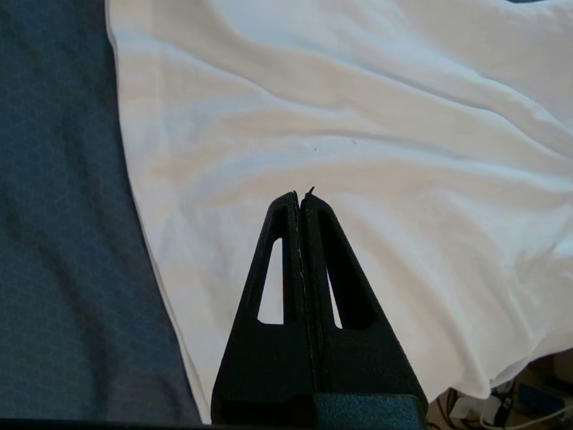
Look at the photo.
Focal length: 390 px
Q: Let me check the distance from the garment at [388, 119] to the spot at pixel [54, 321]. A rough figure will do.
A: About 30cm.
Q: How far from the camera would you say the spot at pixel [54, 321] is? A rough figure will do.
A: About 21cm.
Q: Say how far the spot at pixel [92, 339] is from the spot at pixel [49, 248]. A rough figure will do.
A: About 6cm.
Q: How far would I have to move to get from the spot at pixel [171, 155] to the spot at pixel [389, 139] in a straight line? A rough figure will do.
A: About 20cm.
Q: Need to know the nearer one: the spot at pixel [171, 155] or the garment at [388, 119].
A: The spot at pixel [171, 155].
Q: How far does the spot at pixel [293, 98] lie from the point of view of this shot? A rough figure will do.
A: About 29cm.
